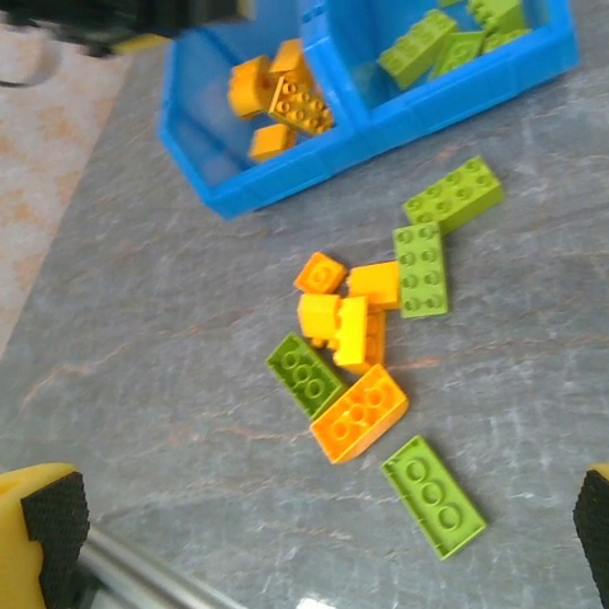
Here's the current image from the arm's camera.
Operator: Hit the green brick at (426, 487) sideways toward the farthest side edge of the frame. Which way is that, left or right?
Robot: left
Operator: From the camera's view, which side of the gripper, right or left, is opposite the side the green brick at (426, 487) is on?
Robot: left
